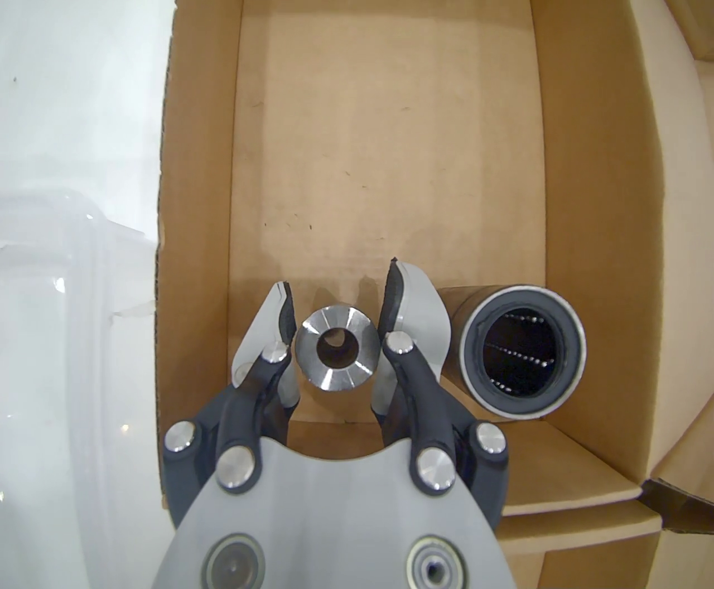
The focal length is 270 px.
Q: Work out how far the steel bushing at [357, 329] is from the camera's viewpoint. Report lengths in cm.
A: 11.6 cm
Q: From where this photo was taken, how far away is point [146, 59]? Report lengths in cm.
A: 16.9 cm
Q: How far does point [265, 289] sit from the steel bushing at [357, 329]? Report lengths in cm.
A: 7.7 cm
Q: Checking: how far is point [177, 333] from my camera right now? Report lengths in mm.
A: 113 mm
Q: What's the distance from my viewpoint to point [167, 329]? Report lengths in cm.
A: 10.5 cm
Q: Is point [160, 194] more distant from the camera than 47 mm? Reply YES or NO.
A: YES
